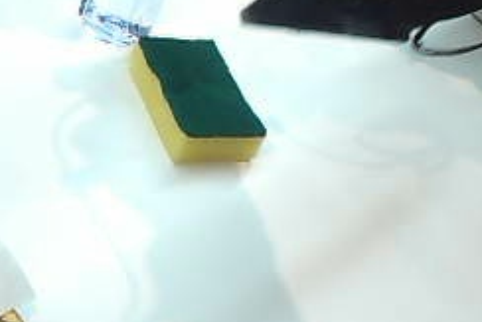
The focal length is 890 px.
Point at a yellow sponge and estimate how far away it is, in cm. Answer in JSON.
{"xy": [204, 119], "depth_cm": 62.9}
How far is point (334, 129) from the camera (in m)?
0.716
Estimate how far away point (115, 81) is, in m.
0.671
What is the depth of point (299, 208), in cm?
63.1
